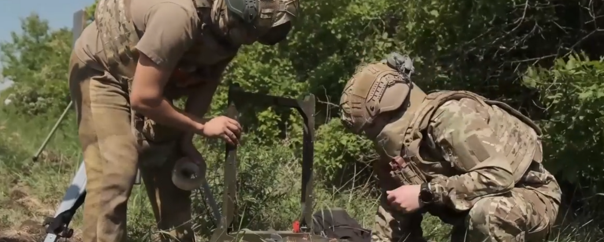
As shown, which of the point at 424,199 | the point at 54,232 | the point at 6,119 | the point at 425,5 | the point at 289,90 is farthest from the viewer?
the point at 6,119

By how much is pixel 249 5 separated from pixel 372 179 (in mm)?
3351

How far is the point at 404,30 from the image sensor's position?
17.5 feet

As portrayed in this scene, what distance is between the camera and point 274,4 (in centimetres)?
253

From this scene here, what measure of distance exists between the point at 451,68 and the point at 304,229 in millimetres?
2504

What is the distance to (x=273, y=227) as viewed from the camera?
13.7 feet

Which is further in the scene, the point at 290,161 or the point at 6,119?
the point at 6,119

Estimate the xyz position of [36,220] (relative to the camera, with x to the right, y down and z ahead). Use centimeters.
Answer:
(-200, 75, 477)

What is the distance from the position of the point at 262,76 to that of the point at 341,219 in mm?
3174

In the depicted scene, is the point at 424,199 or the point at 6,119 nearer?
the point at 424,199

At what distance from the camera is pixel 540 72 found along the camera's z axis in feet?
13.9

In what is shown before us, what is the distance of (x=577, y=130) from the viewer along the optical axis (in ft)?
12.6

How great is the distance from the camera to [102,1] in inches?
116

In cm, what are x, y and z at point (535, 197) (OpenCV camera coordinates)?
(101, 33, 276)

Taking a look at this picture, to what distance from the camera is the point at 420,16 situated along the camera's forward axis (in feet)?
16.7

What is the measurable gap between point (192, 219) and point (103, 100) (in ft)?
3.84

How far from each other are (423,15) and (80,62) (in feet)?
9.70

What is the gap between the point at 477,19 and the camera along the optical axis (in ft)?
15.4

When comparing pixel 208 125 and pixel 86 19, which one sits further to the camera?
pixel 86 19

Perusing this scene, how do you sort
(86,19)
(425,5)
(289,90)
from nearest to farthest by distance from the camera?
(86,19) < (425,5) < (289,90)

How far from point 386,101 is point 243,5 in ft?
2.42

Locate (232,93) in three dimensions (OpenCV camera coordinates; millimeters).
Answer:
(-301, -119, 2746)

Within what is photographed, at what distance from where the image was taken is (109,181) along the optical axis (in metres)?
2.84
